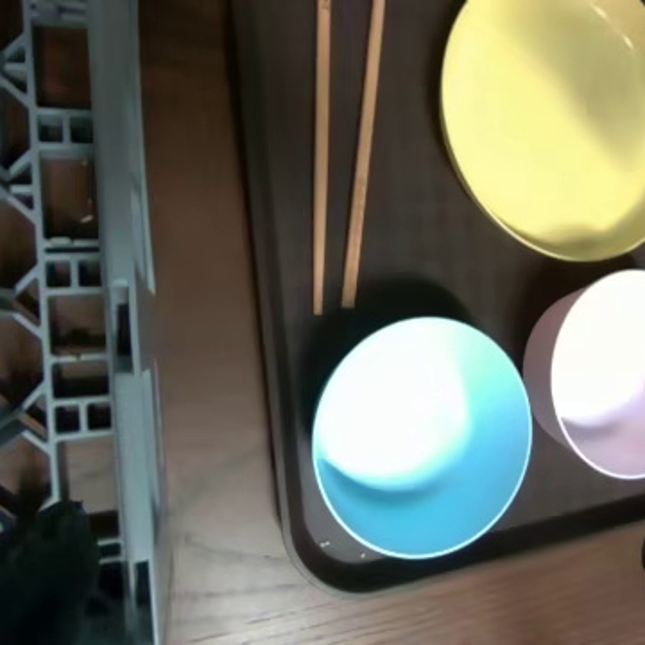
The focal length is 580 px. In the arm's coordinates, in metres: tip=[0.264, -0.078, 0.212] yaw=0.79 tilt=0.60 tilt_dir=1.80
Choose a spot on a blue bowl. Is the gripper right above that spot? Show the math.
Blue bowl: pixel (423, 436)
Where the gripper would land: (212, 403)
Gap right in the picture ≈ 0.117 m
Gap up in the picture ≈ -0.020 m
Picture right, in the arm's axes = (cos(yaw), sin(yaw)) = (cos(0.79), sin(0.79)) = (0.704, 0.710)
Picture up, in the arm's axes = (-sin(yaw), cos(yaw)) = (-0.710, 0.704)
Move = gap right * picture right + gap up * picture up = 0.117 * (0.704, 0.710) + (-0.020) * (-0.710, 0.704) = (0.097, 0.069) m
New position = tip + move = (0.264, -0.078) + (0.097, 0.069) = (0.361, -0.009) m
Distance to move = sqrt(0.097^2 + 0.069^2) = 0.119 m
Lined up (within 0.02 m)? 0.119 >= 0.02, so no
